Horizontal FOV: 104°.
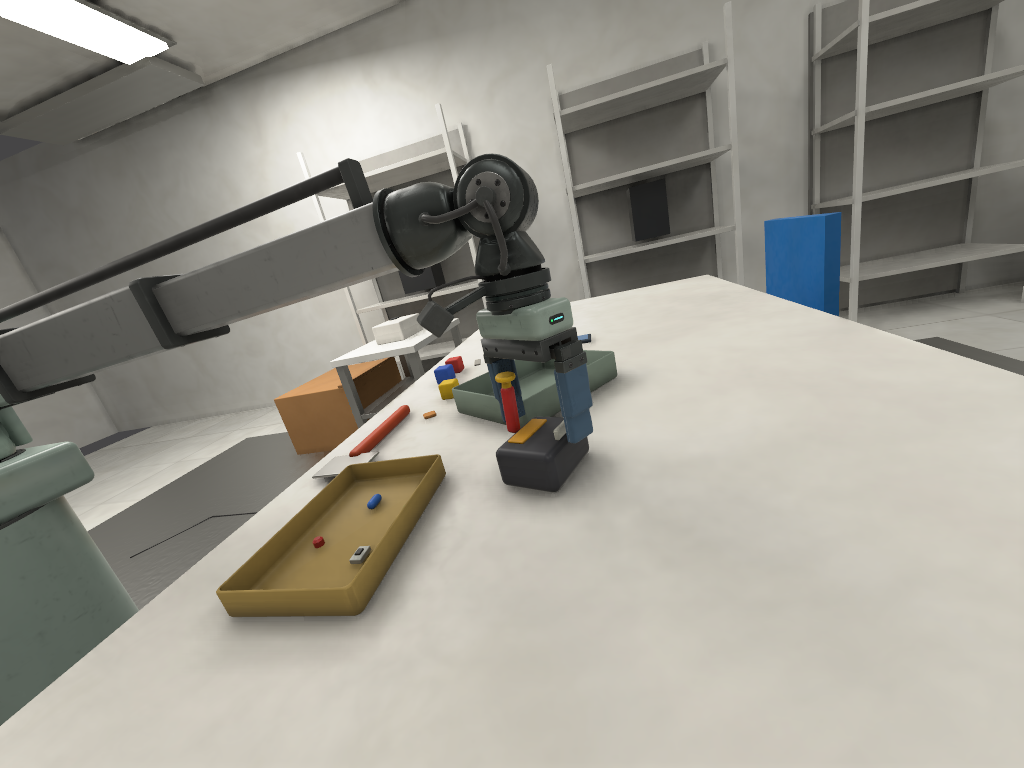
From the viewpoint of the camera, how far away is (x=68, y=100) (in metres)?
3.109

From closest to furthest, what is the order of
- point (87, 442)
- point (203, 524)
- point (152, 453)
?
1. point (203, 524)
2. point (152, 453)
3. point (87, 442)

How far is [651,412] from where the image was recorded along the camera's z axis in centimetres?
52.0

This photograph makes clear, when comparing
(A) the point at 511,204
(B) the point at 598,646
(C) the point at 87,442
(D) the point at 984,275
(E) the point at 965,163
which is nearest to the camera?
(B) the point at 598,646

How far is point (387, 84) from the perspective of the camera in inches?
128.73

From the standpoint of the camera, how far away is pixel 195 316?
1.449ft

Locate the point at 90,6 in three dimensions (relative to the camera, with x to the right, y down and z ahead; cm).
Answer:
(-254.4, -227.8, 240.9)

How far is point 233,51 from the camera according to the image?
3169 millimetres

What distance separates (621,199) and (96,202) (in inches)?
207.32

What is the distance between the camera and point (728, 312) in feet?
2.989

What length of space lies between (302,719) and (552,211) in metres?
3.575

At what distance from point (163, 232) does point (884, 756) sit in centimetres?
568.8

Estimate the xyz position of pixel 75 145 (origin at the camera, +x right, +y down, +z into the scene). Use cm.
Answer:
(-431.7, -235.9, 394.8)

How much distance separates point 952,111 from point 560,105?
8.671 feet

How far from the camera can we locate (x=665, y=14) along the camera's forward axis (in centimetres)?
280.7

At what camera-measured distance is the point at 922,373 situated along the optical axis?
45.9 centimetres

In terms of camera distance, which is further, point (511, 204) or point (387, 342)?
point (387, 342)

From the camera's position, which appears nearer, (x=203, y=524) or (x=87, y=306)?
(x=87, y=306)

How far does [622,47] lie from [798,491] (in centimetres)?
367.3

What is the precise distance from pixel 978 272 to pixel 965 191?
0.621m

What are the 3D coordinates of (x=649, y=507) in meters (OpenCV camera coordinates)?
(0.120, 0.107, 0.347)

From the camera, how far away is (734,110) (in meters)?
2.482

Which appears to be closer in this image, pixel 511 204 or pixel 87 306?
pixel 511 204
